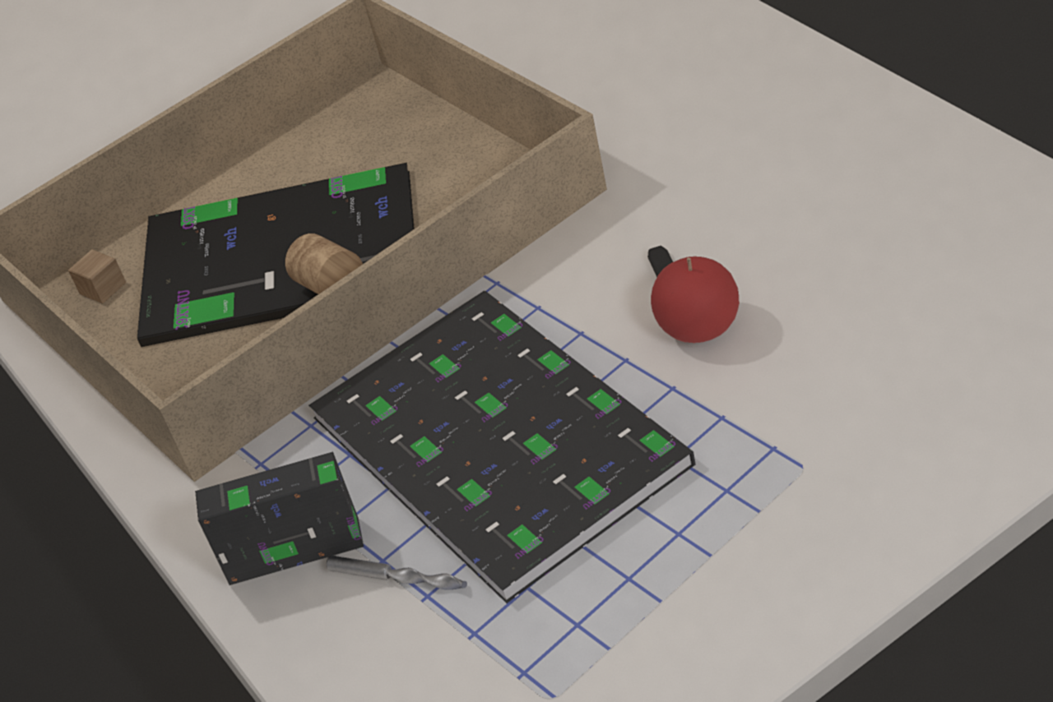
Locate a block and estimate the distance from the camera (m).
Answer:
[97,276], 1.357 m

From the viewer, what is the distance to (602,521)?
1.112 m

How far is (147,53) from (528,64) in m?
0.384

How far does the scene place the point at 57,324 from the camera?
1.275 m

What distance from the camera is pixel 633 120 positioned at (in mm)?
1423

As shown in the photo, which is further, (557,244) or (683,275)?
(557,244)

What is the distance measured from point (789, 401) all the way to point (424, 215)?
14.28 inches

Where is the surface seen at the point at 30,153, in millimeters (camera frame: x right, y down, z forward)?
(-446, -178, 1548)

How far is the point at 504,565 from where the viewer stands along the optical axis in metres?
1.092

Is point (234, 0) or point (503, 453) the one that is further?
point (234, 0)

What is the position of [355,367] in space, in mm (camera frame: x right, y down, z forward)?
(-126, 12, 1269)

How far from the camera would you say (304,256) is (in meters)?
1.290

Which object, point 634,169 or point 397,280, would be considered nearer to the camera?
point 397,280

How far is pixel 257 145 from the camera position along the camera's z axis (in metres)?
1.488

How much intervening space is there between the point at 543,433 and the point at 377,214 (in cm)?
29.5

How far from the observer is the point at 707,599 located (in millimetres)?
1064

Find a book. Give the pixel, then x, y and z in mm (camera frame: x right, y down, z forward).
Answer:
(250, 247), at (-220, -83, 1374)

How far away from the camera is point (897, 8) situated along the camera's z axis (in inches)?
102.52

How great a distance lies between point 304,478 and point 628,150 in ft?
1.453
